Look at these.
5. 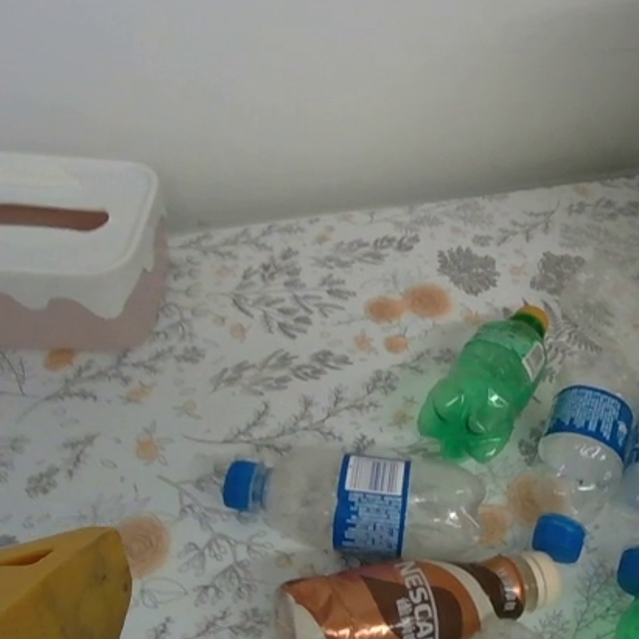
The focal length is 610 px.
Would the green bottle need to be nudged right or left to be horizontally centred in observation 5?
left
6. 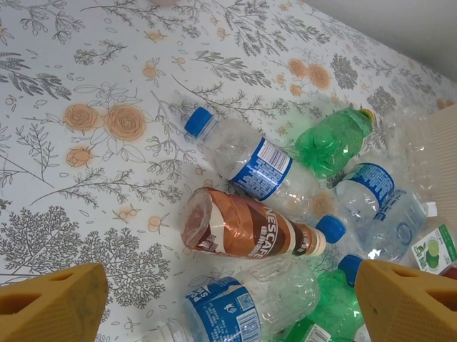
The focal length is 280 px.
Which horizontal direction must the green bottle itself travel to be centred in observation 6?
left
